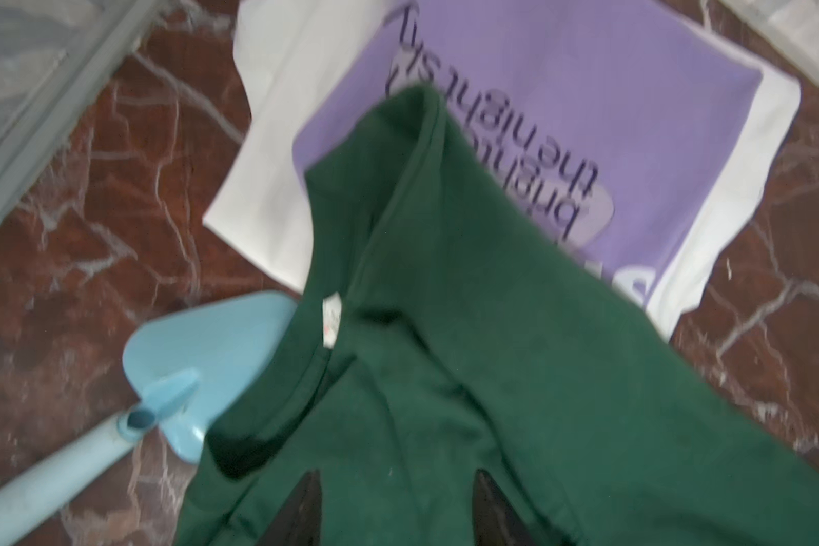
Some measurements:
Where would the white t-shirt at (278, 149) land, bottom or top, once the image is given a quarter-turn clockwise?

Top

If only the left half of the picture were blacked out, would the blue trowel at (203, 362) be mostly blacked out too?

Yes

